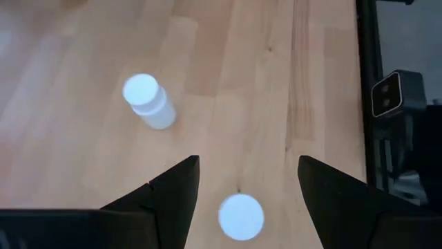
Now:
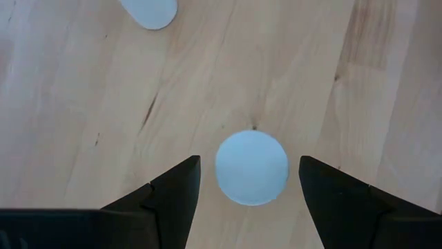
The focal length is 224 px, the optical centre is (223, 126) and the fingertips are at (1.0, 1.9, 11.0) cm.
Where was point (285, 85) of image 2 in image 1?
[254, 158]
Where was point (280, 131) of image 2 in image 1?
[256, 191]
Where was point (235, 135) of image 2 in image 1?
[229, 199]
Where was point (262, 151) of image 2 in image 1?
[247, 208]
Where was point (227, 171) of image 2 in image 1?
[229, 222]
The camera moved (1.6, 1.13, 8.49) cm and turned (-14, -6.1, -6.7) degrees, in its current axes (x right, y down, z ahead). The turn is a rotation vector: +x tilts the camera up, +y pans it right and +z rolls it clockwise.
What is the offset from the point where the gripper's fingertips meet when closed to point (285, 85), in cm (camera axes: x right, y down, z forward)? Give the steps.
Same point in image 1: (254, 158)
Lens distortion: small
With the camera's turn undone = (254, 158) rotated by (14, 6.1, 6.7) degrees = (278, 108)
Shift in y = 108 - 85 = 23 px
Pixels from centre = 108 - 126 = -18 px
Depth = (focal length * move down - pixels from centre * move ahead) / shift = (224 * 1.13 - (-18) * 8.49) / 23 = (253.12 - (-152.82)) / 23 = 405.94 / 23 = 17.6 cm
Right of the camera = (x - centre x) * depth / focal length = (285 - 223) * 17.6 / 224 = 4.9 cm
Down from the camera = (y - centre y) * depth / focal length = (85 - 126) * 17.6 / 224 = -3.2 cm
Offset = (right, down, depth) - fingertips = (4.9, -3.2, 17.6) - (1.0, 1.9, 11.0) = (3.9, -5.1, 6.6) cm
Is that point where the fingertips would close? no
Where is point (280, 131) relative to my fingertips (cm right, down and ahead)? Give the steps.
Same point in image 1: (256, 191)
Lens distortion: small
With the camera's turn undone = (256, 191) rotated by (14, 6.1, 6.7) degrees = (274, 140)
Shift in y = 140 - 131 = 9 px, too small to triangulate
Depth by eye: about 17.2 cm
Right of the camera = (x - centre x) * depth / focal length = (280 - 223) * 17.2 / 224 = 4.4 cm
Down from the camera = (y - centre y) * depth / focal length = (131 - 126) * 17.2 / 224 = 0.4 cm
Offset = (right, down, depth) - fingertips = (4.4, 0.4, 17.2) - (1.0, 1.9, 11.0) = (3.4, -1.5, 6.2) cm
Is that point where the fingertips would close? no
